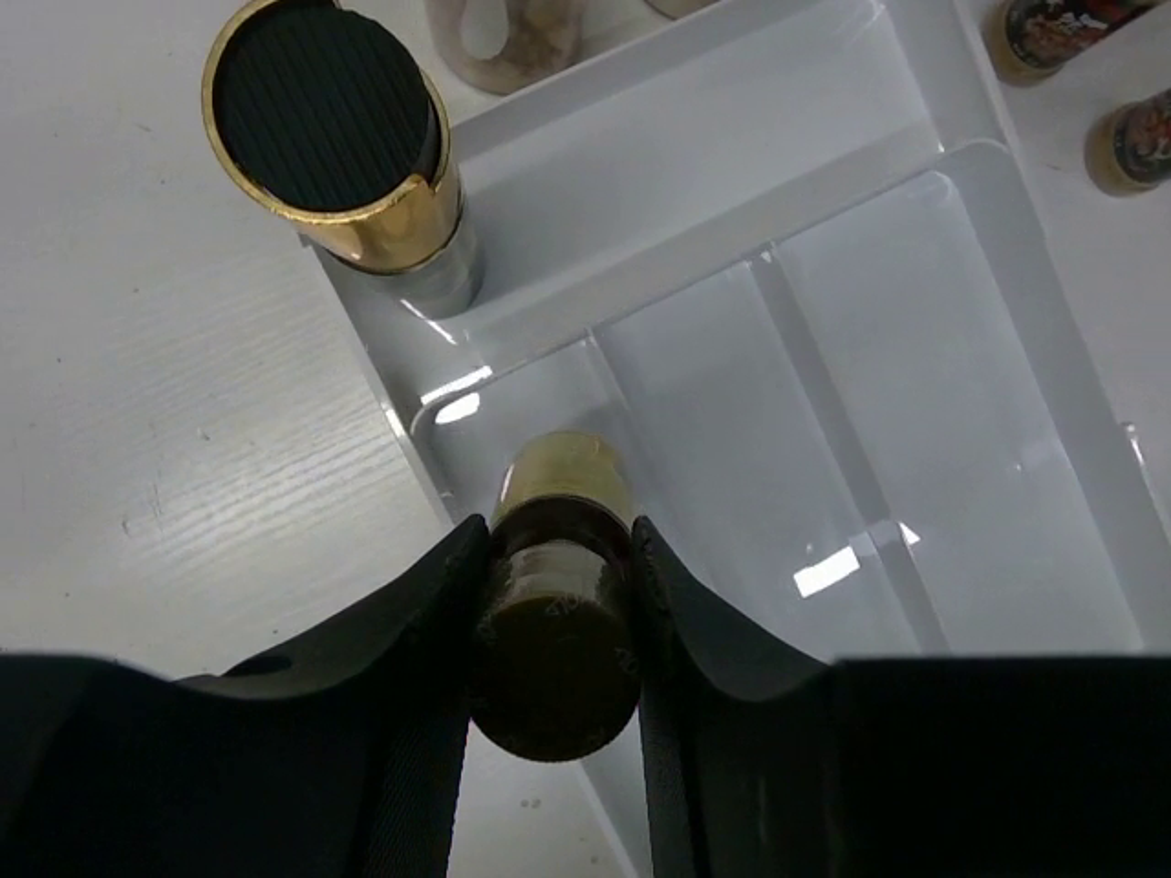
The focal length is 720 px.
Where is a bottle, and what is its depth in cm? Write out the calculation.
Location: (1128, 145)
Edge pixels: (1128, 105), (1128, 194)
Apparent size = 194 - 105 = 89 px
Real size: about 3.8 cm
Distance from the camera = focal length * real size / apparent size = 720 * 3.8 / 89 = 30.7 cm
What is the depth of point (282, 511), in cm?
30.2
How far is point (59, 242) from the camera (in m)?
0.286
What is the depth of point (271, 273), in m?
0.296
